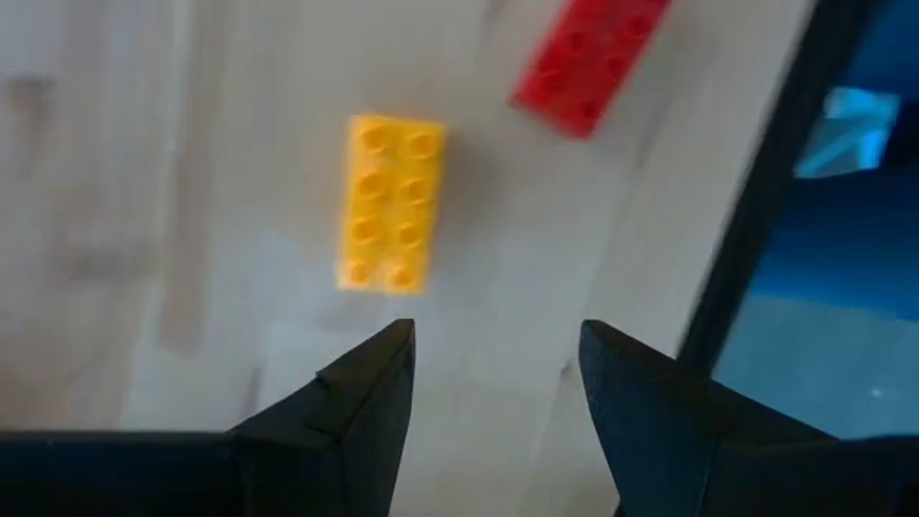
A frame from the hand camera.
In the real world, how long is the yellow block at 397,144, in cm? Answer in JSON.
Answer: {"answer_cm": 6.3}
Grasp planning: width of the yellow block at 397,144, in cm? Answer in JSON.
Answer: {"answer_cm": 3.3}
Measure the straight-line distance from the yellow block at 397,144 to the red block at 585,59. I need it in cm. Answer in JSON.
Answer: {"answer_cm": 7.1}
